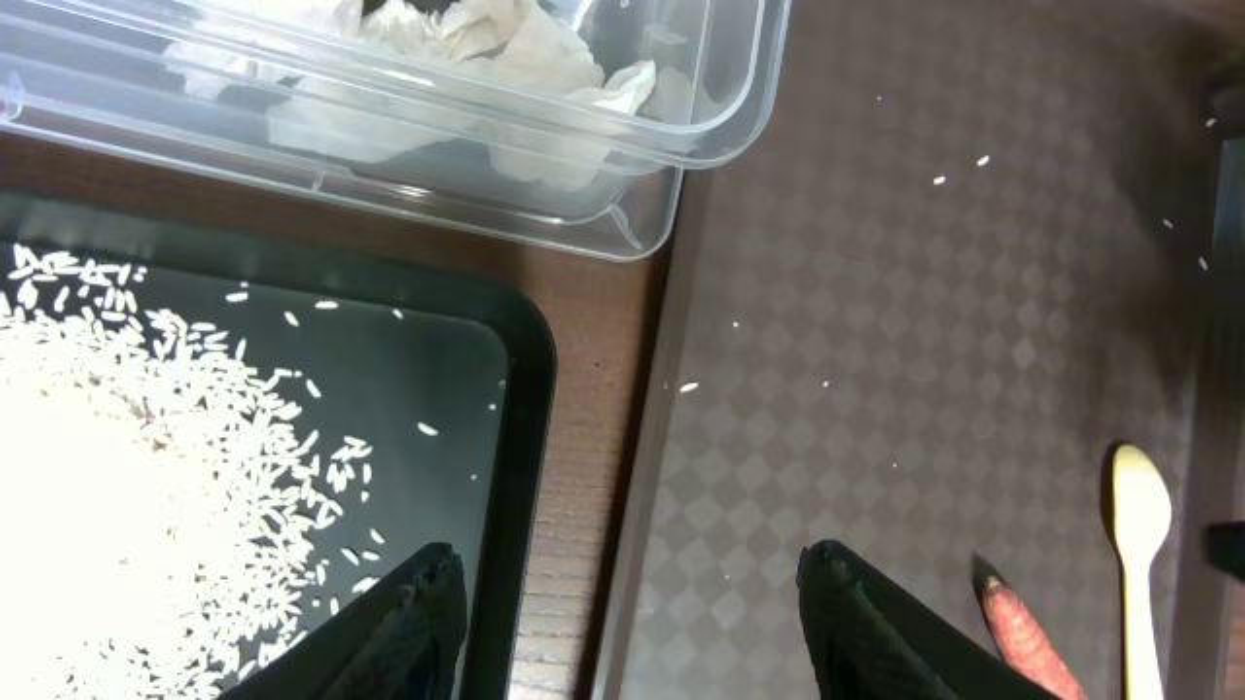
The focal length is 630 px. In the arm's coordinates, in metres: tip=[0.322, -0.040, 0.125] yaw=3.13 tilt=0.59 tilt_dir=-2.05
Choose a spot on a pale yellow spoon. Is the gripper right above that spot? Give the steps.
Pale yellow spoon: pixel (1138, 489)
Going straight down, the gripper lands at: (518, 472)
Offset right in the picture ~ 0.286 m
Offset up in the picture ~ -0.018 m
Picture right, in the arm's axes = (cos(yaw), sin(yaw)) = (cos(3.13), sin(3.13)) = (-1.000, 0.012)
Picture up, in the arm's axes = (-sin(yaw), cos(yaw)) = (-0.012, -1.000)
Move = offset right * picture right + offset up * picture up = 0.286 * (-1.000, 0.012) + (-0.018) * (-0.012, -1.000) = (-0.286, 0.021) m
Goal = tip + move = (0.322, -0.040) + (-0.286, 0.021) = (0.036, -0.019) m
Distance to move = sqrt((-0.286)**2 + 0.021**2) = 0.287 m
Lined up (within 0.02 m)? 0.287 >= 0.02, so no
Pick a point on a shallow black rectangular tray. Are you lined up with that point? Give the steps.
Shallow black rectangular tray: pixel (452, 366)
Going straight down, the gripper lands at: (518, 472)
Offset right in the picture ~ -0.022 m
Offset up in the picture ~ 0.035 m
Picture right, in the arm's axes = (cos(yaw), sin(yaw)) = (cos(3.13), sin(3.13)) = (-1.000, 0.012)
Picture up, in the arm's axes = (-sin(yaw), cos(yaw)) = (-0.012, -1.000)
Move = offset right * picture right + offset up * picture up = -0.022 * (-1.000, 0.012) + 0.035 * (-0.012, -1.000) = (0.022, -0.035) m
Goal = tip + move = (0.322, -0.040) + (0.022, -0.035) = (0.344, -0.075) m
Distance to move = sqrt(0.022**2 + (-0.035)**2) = 0.041 m
Lined up (within 0.02 m)? 0.041 >= 0.02, so no
